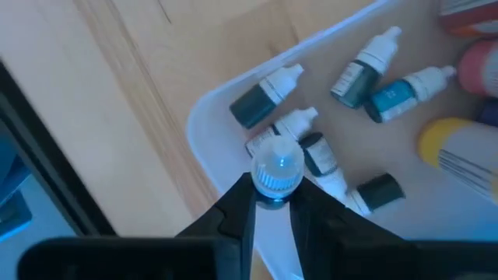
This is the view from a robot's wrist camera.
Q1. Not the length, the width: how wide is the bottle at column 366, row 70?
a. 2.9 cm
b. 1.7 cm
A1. b

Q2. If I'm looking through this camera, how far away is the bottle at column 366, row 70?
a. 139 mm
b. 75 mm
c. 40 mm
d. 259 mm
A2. a

